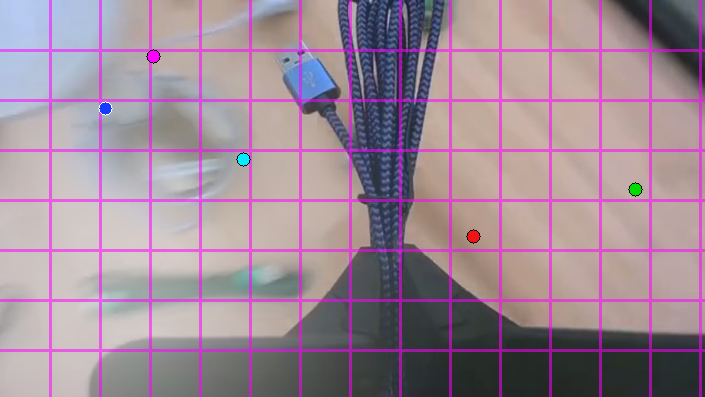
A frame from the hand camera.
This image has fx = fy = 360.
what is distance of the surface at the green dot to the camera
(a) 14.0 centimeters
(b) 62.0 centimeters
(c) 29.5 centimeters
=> (c) 29.5 centimeters
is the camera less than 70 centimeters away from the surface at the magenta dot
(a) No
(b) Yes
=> (b) Yes
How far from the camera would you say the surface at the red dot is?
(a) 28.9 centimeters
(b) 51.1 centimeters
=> (a) 28.9 centimeters
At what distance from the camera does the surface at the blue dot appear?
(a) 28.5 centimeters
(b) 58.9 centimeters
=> (a) 28.5 centimeters
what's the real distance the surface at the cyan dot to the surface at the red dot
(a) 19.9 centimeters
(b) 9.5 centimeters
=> (a) 19.9 centimeters
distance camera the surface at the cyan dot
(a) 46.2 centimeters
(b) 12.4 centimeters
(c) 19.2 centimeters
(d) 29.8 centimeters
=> (d) 29.8 centimeters
